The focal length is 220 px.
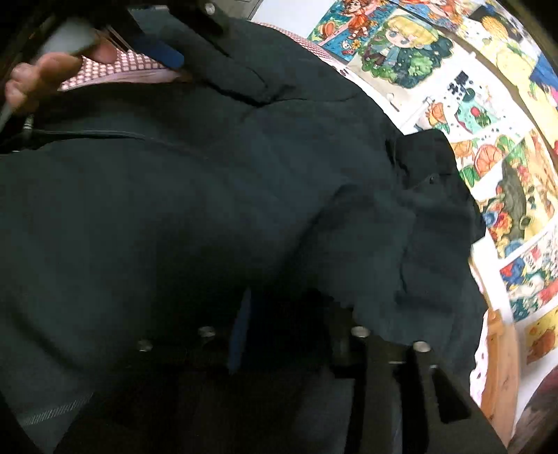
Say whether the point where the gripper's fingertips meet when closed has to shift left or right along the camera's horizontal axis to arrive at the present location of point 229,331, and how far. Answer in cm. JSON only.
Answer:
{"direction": "left", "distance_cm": 2.1}

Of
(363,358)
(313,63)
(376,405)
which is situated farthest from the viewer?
(313,63)

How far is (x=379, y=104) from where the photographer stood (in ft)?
1.623

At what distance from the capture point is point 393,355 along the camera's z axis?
0.224ft

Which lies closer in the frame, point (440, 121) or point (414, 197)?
point (414, 197)

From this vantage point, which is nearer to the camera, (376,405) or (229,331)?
(376,405)

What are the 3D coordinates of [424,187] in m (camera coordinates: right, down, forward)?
(0.202, -0.068, 0.246)

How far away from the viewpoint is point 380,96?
1.578ft

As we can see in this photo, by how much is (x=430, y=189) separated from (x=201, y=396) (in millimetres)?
327

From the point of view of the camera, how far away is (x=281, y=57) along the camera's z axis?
0.178 m

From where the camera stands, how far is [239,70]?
0.155 m

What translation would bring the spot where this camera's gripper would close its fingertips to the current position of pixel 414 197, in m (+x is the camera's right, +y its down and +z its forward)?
(0.175, -0.086, 0.111)

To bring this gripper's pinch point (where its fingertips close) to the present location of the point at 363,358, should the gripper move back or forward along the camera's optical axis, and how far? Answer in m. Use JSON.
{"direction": "back", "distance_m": 0.063}

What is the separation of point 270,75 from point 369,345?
22.9cm

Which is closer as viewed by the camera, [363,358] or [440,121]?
[363,358]

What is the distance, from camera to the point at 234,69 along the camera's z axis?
153 millimetres

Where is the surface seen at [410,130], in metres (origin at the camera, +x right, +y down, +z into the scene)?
(0.360, -0.289, 0.464)

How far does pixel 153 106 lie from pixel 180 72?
5.4 cm

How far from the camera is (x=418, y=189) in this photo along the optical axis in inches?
9.69

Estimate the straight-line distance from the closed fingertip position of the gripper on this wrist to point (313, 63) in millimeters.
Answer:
258

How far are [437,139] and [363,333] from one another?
0.966 feet

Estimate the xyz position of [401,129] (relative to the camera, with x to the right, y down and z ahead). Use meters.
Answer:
(0.340, -0.299, 0.482)

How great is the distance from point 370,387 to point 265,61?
10.22 inches

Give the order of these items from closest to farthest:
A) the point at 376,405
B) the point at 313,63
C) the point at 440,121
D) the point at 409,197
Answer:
1. the point at 376,405
2. the point at 313,63
3. the point at 409,197
4. the point at 440,121

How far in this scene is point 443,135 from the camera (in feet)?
0.710

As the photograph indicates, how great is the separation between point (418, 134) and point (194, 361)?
0.342 metres

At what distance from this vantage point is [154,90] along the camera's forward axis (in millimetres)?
121
